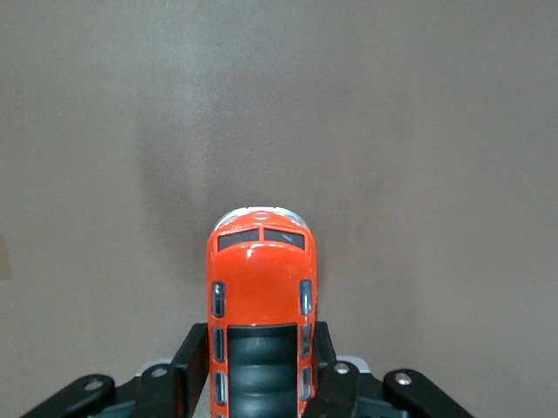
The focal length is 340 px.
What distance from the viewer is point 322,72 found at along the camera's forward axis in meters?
0.176

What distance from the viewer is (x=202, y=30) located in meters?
0.170

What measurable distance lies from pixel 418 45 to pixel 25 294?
0.799 ft

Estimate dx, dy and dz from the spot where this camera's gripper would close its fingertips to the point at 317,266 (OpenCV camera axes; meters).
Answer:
(0.030, -0.033, 0.019)

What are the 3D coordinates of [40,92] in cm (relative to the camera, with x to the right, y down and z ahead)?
(-11.9, -6.0, 16.6)

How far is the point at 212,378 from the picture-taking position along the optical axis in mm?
133

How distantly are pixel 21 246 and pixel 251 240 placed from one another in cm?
12.6

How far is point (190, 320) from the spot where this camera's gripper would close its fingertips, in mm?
42

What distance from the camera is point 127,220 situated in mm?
173

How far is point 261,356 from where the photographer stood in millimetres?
128

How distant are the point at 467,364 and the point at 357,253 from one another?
94 millimetres

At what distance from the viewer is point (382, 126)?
0.181 metres

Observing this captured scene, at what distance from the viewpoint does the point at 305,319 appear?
132 millimetres

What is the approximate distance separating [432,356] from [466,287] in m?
0.044

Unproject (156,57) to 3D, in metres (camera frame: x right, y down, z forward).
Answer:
(-0.063, -0.078, 0.169)

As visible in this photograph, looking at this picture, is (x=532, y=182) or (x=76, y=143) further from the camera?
(x=532, y=182)

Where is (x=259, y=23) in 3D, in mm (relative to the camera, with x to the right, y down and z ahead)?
(-11, -97, 172)

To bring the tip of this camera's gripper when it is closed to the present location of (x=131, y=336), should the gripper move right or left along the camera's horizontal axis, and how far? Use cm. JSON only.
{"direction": "left", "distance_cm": 6.9}

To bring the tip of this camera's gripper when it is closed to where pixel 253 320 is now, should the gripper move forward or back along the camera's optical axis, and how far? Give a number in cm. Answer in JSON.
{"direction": "back", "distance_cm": 3.6}

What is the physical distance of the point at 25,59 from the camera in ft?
0.539

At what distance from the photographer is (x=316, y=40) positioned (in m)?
0.175

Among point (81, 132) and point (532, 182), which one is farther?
point (532, 182)

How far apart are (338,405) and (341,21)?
175 millimetres

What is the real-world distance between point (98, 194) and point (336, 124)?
0.129 m
